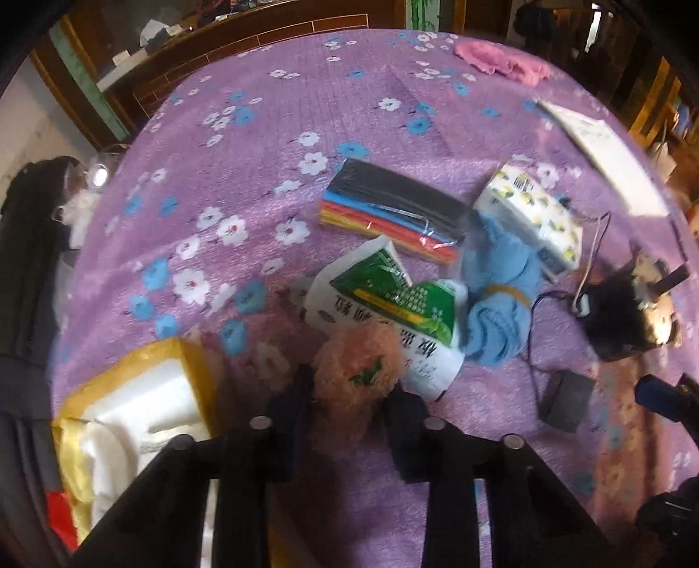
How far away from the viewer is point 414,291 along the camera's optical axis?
122mm

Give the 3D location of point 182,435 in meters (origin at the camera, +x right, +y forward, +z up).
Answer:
(-0.055, 0.070, -0.045)

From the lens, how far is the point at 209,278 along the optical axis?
0.501 feet

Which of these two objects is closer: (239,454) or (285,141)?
(239,454)

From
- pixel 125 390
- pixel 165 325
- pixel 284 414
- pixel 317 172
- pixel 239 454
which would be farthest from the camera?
pixel 317 172

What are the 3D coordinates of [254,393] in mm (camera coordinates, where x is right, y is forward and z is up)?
(-49, 135, -50)

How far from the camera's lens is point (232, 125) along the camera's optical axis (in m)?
0.225

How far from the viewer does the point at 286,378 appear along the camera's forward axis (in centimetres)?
13.5

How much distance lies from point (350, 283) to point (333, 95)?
0.234 m

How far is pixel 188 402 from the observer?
5.17 inches

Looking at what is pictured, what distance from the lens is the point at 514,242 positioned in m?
0.122

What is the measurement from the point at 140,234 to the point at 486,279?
26.3cm

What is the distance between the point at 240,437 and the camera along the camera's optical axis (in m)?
0.071

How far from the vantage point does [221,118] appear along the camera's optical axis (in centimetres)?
23.5

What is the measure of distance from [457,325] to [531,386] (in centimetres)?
6.2

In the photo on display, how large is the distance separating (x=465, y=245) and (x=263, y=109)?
0.839ft

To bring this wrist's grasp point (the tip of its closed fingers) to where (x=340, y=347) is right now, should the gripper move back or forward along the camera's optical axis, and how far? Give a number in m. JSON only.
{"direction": "back", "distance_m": 0.022}

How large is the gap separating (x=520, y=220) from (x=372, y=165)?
9.2 centimetres

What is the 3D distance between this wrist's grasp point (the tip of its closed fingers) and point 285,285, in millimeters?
58

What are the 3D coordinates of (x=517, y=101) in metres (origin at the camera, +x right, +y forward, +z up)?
(0.214, 0.210, 0.249)

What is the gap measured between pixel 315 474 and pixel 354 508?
2.8 centimetres

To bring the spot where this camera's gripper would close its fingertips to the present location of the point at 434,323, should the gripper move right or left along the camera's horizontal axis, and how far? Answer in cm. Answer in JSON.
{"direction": "right", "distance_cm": 4.2}

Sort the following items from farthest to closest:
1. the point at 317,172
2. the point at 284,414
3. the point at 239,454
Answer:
the point at 317,172, the point at 284,414, the point at 239,454

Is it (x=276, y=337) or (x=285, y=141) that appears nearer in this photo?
(x=276, y=337)

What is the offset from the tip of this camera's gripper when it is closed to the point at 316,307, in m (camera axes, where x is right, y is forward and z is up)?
(-0.014, 0.005, 0.031)

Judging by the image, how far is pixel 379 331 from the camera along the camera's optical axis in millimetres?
109

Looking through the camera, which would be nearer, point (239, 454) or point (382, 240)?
point (239, 454)
